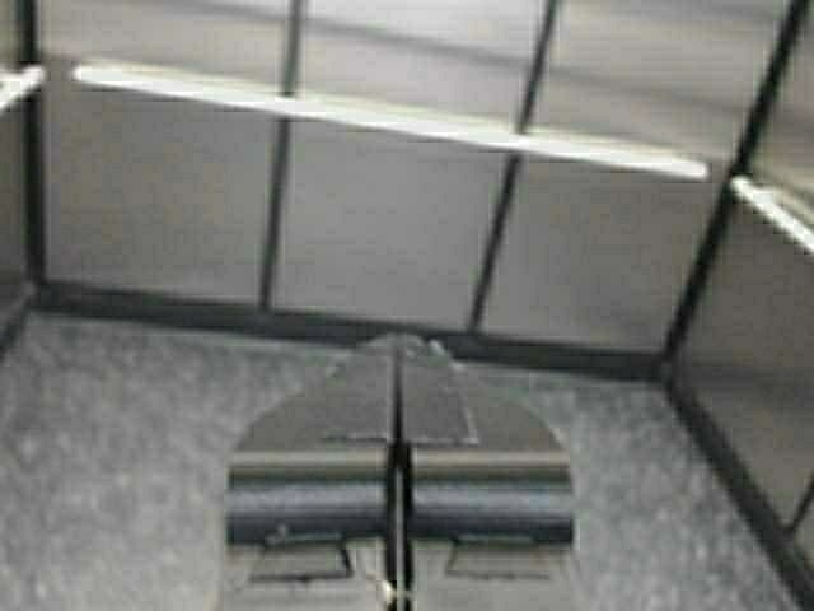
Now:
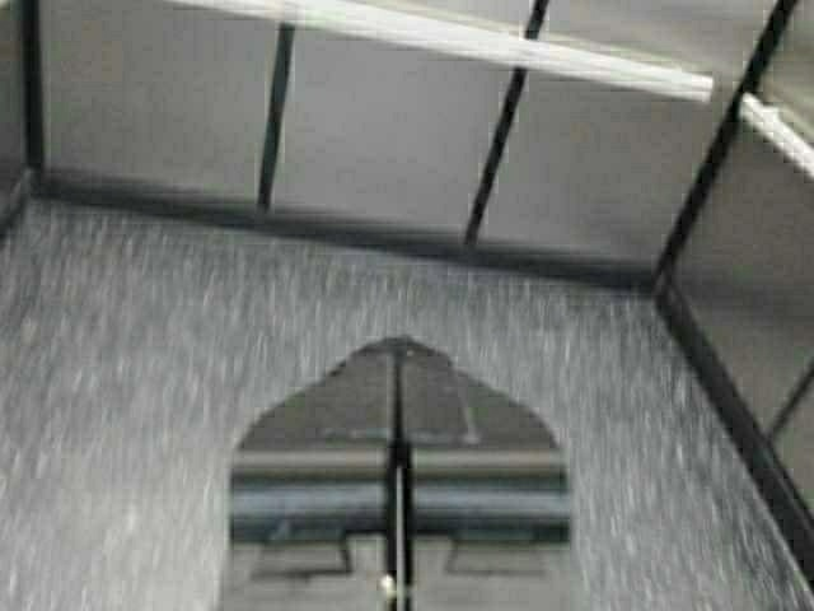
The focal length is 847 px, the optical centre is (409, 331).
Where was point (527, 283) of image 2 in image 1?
[532, 375]
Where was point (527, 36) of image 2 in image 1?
[518, 133]
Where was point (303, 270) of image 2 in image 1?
[305, 375]
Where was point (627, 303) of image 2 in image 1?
[636, 394]
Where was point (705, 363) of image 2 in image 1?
[719, 449]
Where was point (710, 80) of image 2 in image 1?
[700, 162]
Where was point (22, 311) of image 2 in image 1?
[22, 429]
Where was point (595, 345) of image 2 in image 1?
[606, 437]
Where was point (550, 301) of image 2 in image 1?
[557, 393]
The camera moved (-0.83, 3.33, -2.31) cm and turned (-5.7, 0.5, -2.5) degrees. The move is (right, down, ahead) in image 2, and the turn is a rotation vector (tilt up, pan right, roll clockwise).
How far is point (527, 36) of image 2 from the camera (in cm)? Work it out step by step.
Match in image 1: (518, 133)
Lens distortion: small
Corrected for the turn = (518, 133) rotated by (5.7, -0.5, 2.5) degrees = (524, 47)
Shift in y = 47 - 36 = 11 px
Pixels from centre = 47 - 331 = -284 px
Depth = (focal length × move down - pixels from centre × move ahead) / shift = (847 × 3.33 - (-284) × (-2.31)) / 11 = (2820.51 - 656.04) / 11 = 2164.47 / 11 = 196.8 cm
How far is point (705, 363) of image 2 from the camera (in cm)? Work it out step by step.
Match in image 1: (719, 449)
Lens distortion: small
Corrected for the turn = (719, 449) rotated by (5.7, -0.5, 2.5) degrees = (704, 377)
Shift in y = 377 - 363 = 14 px
Pixels from centre = 377 - 331 = 46 px
Depth = (focal length × move down - pixels from centre × move ahead) / shift = (847 × 3.33 - 46 × (-2.31)) / 14 = (2820.51 - (-106.26)) / 14 = 2926.77 / 14 = 209.1 cm
